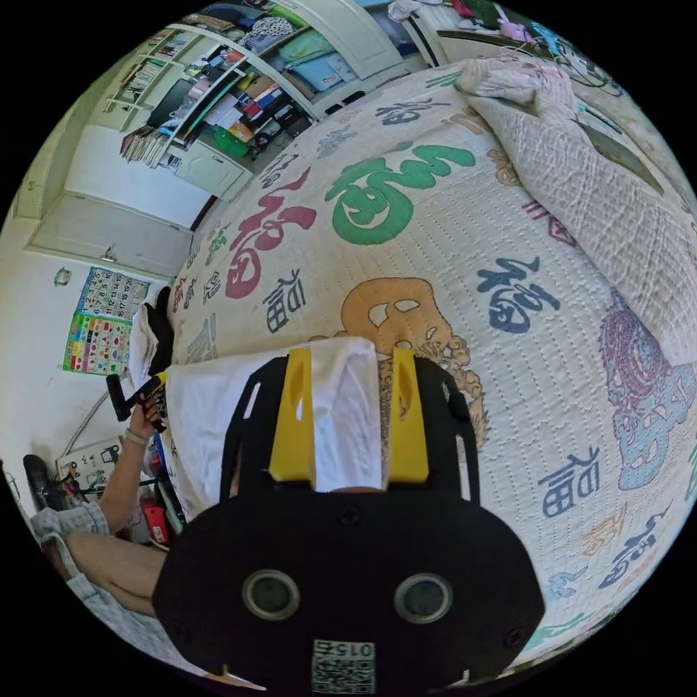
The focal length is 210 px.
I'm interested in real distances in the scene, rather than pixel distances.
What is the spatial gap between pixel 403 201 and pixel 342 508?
26.2cm

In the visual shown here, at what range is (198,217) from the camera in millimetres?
2175

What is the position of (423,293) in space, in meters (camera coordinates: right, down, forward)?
(0.067, -0.049, 0.177)

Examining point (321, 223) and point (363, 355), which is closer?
point (363, 355)

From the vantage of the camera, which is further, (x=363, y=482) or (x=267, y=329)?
(x=267, y=329)

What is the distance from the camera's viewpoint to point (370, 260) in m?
0.207

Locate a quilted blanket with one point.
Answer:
(591,176)

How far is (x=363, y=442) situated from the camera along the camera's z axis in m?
0.179

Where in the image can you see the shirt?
(210,408)

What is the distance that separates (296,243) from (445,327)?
225 millimetres

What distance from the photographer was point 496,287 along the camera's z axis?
0.143 metres

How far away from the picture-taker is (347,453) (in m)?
0.181

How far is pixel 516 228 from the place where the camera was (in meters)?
0.134

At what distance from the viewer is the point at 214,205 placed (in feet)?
6.826

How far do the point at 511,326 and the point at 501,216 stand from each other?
0.358ft

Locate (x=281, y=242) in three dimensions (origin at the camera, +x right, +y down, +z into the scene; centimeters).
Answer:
(-10.2, -16.1, 28.6)

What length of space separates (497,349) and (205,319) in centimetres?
50.4

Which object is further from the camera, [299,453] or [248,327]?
[248,327]

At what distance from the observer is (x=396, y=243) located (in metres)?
0.195
